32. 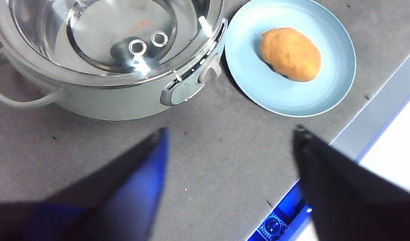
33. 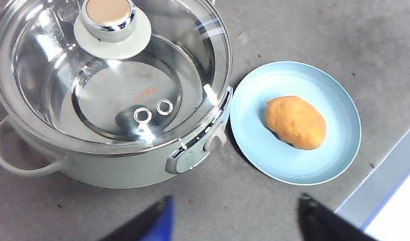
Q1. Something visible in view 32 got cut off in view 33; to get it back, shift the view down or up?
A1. down

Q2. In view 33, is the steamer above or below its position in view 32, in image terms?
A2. below

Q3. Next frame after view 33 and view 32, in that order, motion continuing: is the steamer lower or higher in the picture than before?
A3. higher

